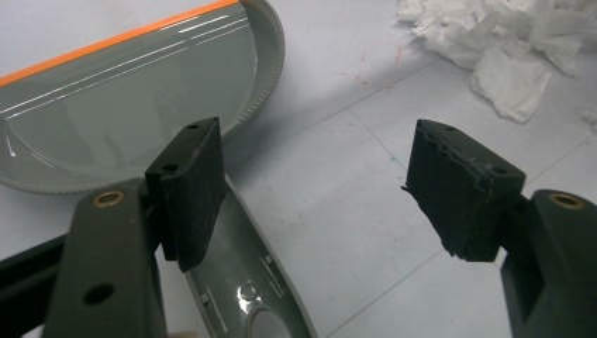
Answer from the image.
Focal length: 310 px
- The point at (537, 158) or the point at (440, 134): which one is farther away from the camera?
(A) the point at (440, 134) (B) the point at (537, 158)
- B
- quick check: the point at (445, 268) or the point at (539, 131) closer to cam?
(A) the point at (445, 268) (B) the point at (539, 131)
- A
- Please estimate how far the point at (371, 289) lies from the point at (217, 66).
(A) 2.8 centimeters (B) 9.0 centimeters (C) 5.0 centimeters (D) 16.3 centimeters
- D
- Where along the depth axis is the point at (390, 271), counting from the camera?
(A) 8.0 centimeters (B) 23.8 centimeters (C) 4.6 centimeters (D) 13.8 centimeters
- D
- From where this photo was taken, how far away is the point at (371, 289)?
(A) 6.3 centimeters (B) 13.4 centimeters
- B
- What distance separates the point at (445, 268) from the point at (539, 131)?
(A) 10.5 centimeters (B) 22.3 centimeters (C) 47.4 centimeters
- A
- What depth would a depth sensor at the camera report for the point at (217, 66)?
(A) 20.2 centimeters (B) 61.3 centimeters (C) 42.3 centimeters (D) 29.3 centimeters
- A
